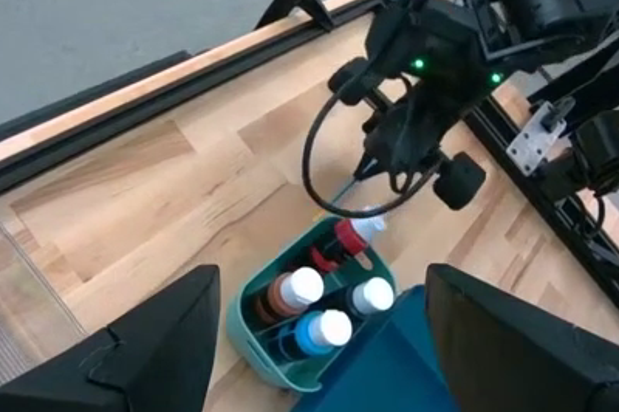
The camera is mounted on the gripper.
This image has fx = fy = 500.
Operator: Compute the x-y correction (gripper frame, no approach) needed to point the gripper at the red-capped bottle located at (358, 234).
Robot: It's 60 mm right and 134 mm down.
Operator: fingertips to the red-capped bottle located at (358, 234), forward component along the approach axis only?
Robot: 320 mm forward.
